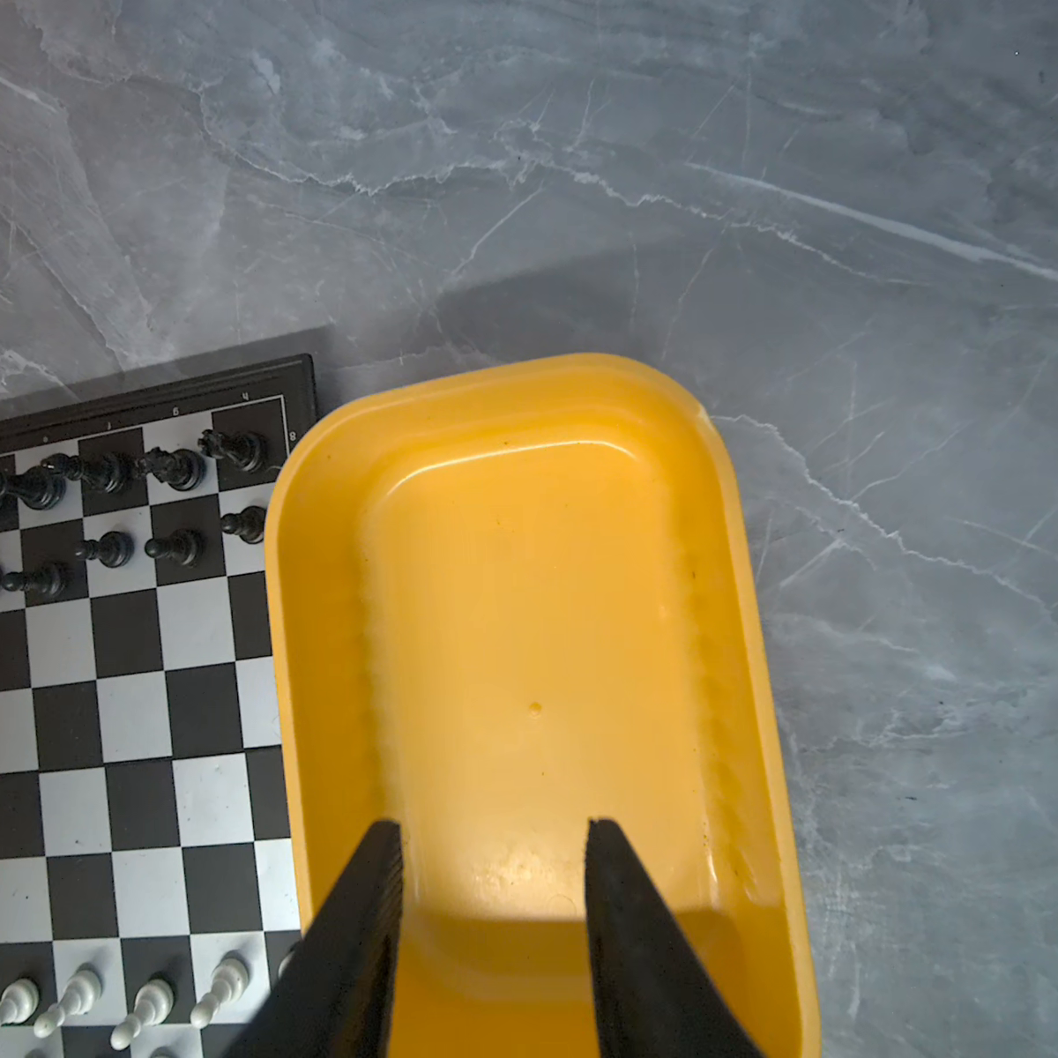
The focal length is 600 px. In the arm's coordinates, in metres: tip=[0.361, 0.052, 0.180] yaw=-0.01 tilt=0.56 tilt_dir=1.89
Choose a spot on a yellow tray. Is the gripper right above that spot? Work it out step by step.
Yellow tray: pixel (533, 594)
Spot straight below the gripper: (561, 662)
Error right in the picture ≈ -0.011 m
Error up in the picture ≈ 0.027 m
Picture right, in the arm's axes = (cos(yaw), sin(yaw)) = (cos(-0.01), sin(-0.01)) = (1.000, -0.010)
Picture up, in the arm's axes = (-sin(yaw), cos(yaw)) = (0.010, 1.000)
Move = error right × picture right + error up × picture up = -0.011 × (1.000, -0.010) + 0.027 × (0.010, 1.000) = (-0.011, 0.027) m
Target = tip + move = (0.361, 0.052) + (-0.011, 0.027) = (0.350, 0.079) m
Length of the move = √((-0.011)² + 0.027²) = 0.029 m
Lined up (within 0.02 m)? 0.029 ≥ 0.02, so no
